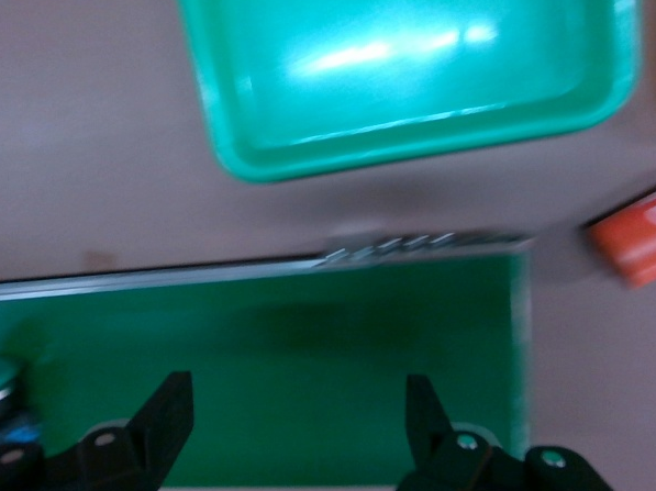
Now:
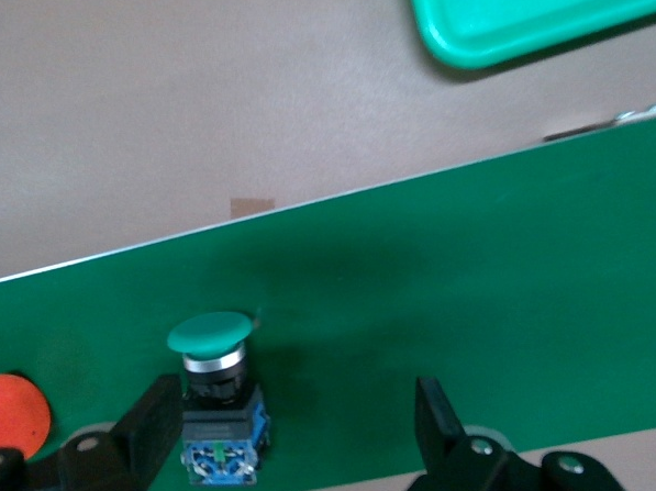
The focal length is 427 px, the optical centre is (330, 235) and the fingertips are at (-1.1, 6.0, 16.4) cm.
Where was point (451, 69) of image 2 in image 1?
[241, 177]
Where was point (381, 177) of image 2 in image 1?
[192, 251]
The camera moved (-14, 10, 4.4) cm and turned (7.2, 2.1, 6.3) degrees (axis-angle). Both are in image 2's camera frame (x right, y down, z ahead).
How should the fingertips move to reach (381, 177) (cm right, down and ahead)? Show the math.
Match in image 1: (192, 251)
Lens distortion: small
Corrected for the turn = (192, 251) rotated by (-7.2, -2.1, -6.3) degrees = (178, 322)
Disparity in x = 178 − 381 = -203 px
Pixels from centre = 178 − 330 = -152 px
Depth = (focal length × move right − pixels from centre × move ahead) / disparity = (427 × (-14) − (-152) × 4.4) / (-203) = (-5978 − (-668.8)) / (-203) = -5309.2 / (-203) = 26.2 cm
Right of the camera = (x − centre x) × depth / focal length = (381 − 330) × 26.2 / 427 = 3.1 cm
Down from the camera = (y − centre y) × depth / focal length = (177 − 235) × 26.2 / 427 = -3.6 cm
From the fingertips = (right, down, depth) − fingertips = (3.1, -3.6, 26.2) − (-1.1, 6.0, 16.4) = (4.2, -9.6, 9.8) cm
Between the fingers? no
